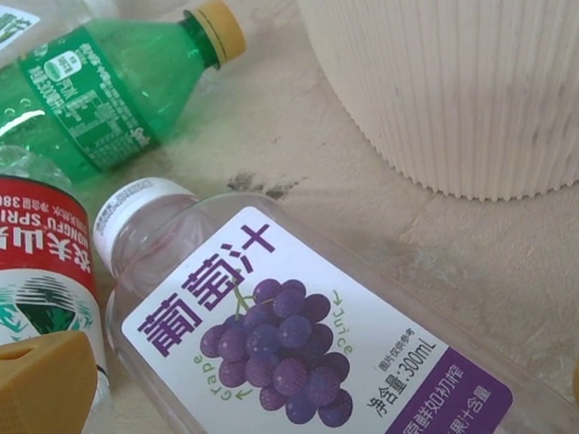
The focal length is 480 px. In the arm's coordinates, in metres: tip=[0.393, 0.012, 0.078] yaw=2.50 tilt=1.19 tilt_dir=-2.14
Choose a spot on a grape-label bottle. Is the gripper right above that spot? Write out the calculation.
Grape-label bottle: at (310, 356)
Spot straight below the gripper: (351, 394)
Offset right in the picture ≈ -0.010 m
Offset up in the picture ≈ 0.010 m
Picture right, in the arm's axes = (cos(yaw), sin(yaw)) = (cos(2.50), sin(2.50)) = (-0.801, 0.598)
Picture up, in the arm's axes = (-sin(yaw), cos(yaw)) = (-0.598, -0.801)
Move = offset right · picture right + offset up · picture up = -0.010 · (-0.801, 0.598) + 0.010 · (-0.598, -0.801) = (0.002, -0.014) m
Goal = tip + move = (0.393, 0.012) + (0.002, -0.014) = (0.395, -0.002) m
Length of the move = √(0.002² + (-0.014)²) = 0.014 m
Lined up (within 0.02 m)? 0.014 < 0.02, so yes
